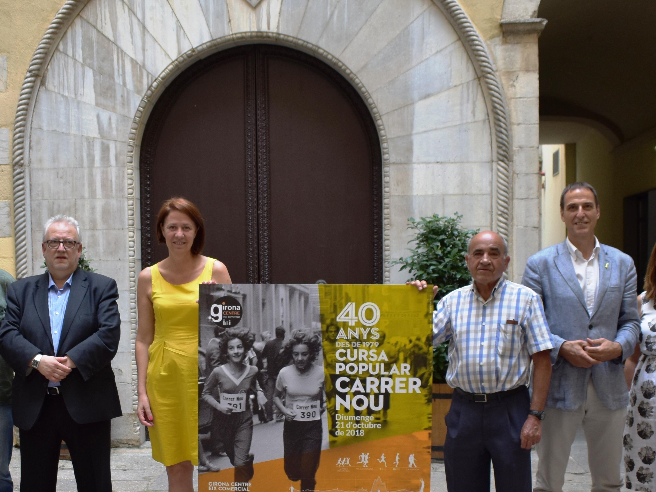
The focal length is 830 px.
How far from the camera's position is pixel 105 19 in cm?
736

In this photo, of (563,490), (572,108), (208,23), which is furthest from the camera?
(572,108)

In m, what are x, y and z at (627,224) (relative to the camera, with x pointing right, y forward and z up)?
(5.18, 14.63, 0.36)

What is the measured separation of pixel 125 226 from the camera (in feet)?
24.2

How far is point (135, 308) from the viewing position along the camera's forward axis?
24.7ft

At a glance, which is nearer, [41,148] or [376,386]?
[376,386]

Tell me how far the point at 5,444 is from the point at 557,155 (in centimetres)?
1910

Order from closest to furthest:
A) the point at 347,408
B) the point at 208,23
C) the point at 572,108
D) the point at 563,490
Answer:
1. the point at 347,408
2. the point at 563,490
3. the point at 208,23
4. the point at 572,108

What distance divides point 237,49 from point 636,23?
5011 millimetres

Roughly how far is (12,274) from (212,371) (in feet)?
14.0

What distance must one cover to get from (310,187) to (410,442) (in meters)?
4.06

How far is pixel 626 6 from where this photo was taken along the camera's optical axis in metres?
9.27

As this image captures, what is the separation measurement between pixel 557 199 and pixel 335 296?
60.5 ft

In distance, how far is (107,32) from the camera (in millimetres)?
7373

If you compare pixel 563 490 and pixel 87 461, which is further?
pixel 563 490

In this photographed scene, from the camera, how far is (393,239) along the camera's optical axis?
284 inches

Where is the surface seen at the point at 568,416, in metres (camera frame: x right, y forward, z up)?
(1.17, 4.06, -0.83)

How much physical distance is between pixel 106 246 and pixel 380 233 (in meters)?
2.47

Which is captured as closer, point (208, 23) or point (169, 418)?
point (169, 418)

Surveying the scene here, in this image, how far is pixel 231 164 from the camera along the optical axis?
759 cm

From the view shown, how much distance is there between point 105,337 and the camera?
13.6 ft

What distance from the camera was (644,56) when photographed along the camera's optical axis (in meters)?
11.0

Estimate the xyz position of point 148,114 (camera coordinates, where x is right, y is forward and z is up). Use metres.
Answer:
(-1.64, 7.48, 1.19)
